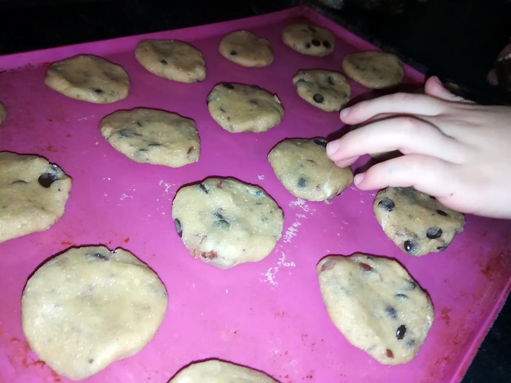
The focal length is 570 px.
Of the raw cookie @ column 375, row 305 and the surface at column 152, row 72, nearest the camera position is the raw cookie @ column 375, row 305.
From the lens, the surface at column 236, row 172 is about 30.0 centimeters away.
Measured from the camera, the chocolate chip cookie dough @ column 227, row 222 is 27.0 centimeters away.
